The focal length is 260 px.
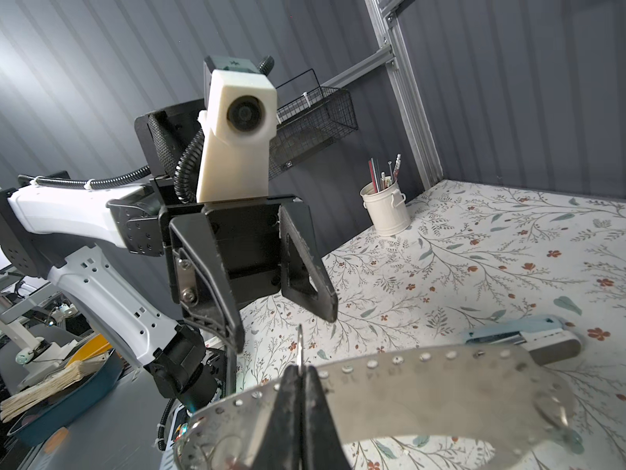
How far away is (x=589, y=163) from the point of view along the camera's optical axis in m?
0.484

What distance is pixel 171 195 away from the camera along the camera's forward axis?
0.816 feet

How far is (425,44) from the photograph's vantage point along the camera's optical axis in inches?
25.65

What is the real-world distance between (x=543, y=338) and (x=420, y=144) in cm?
63.3

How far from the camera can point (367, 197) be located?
657mm

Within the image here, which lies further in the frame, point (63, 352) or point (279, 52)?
point (63, 352)

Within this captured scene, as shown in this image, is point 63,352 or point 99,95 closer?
point 99,95

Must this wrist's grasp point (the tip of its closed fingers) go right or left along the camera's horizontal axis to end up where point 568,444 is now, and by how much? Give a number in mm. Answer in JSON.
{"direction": "right", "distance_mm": 235}

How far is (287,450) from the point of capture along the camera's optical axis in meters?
0.062

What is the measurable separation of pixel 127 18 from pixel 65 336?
1.305 m

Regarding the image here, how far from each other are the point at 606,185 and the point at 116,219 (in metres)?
0.754

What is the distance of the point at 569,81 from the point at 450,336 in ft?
1.445

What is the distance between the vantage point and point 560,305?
352 millimetres

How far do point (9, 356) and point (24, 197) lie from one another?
4.819 feet

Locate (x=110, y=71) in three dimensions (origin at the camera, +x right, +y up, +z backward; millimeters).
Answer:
(-457, 345, -566)

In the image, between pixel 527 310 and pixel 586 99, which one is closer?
pixel 527 310

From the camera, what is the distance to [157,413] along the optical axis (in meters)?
0.538

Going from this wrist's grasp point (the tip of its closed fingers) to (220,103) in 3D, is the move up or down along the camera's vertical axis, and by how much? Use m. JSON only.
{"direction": "up", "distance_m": 0.115}

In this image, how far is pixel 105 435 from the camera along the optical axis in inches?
21.98

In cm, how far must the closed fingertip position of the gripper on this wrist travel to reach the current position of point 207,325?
7.5

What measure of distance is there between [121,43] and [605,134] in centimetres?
93.9

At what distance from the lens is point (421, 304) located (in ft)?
1.497

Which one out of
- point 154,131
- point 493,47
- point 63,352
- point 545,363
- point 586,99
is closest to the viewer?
point 154,131

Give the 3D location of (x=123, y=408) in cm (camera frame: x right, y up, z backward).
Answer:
(-44.8, -38.2, -61.0)

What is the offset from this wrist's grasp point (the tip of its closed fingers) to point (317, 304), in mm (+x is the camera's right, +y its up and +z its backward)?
(7, 12, -55)

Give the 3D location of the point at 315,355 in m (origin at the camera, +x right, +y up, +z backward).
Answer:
(0.002, -0.201, -0.474)

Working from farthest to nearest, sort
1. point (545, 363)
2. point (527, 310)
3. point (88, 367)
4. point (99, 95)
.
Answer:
point (88, 367), point (99, 95), point (527, 310), point (545, 363)
